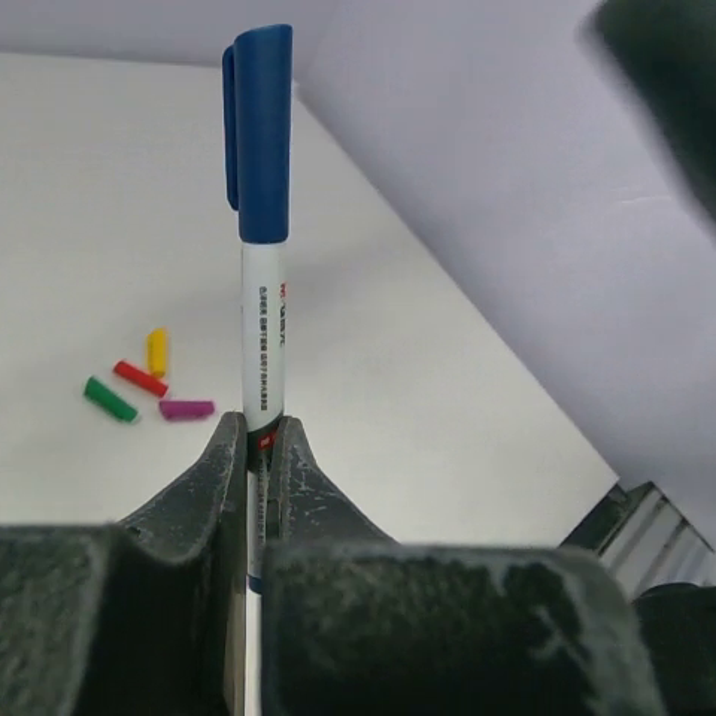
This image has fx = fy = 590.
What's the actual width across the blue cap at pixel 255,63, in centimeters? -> 1.4cm
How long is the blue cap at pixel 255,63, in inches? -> 1.6in
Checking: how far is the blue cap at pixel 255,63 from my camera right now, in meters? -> 0.111m
